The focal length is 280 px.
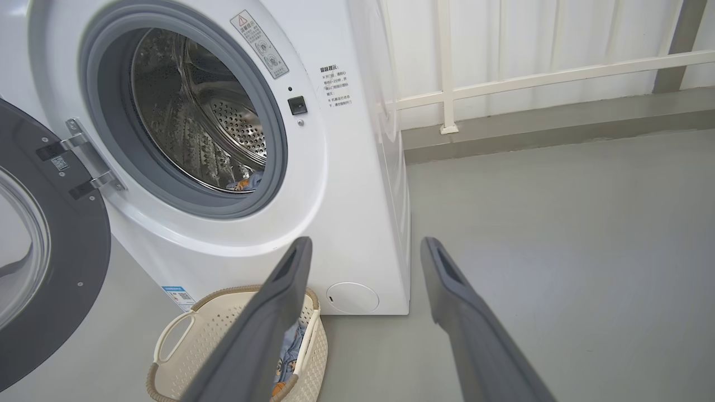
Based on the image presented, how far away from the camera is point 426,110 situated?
1128 mm

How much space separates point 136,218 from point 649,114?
4.985ft

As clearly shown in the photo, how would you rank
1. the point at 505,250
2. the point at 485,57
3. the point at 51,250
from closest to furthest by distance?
the point at 51,250, the point at 505,250, the point at 485,57

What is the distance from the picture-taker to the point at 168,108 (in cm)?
53.9

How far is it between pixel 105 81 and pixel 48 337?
399 millimetres

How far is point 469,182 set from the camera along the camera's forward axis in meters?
0.943

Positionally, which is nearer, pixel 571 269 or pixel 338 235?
pixel 338 235

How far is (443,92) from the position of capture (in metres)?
1.041

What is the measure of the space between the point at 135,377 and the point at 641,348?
3.186 ft

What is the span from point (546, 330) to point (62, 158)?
842 mm

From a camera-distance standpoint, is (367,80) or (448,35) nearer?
(367,80)

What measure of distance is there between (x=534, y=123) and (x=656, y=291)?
2.417ft

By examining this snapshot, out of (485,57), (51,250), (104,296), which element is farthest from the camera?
(485,57)

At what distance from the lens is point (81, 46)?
1.142ft

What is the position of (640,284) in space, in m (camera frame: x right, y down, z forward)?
(0.541, 0.161, 0.505)

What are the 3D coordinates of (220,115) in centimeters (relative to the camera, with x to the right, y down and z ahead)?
(-31.7, -19.8, 64.4)

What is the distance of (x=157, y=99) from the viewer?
0.516m

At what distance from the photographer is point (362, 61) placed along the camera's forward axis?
1.036ft

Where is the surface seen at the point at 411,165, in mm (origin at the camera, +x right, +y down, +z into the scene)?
(225, -140, 1130)

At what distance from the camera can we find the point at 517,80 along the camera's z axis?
1.013 metres

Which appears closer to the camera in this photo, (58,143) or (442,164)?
(58,143)

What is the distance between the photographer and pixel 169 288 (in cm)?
62.6

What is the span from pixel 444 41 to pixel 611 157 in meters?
0.666
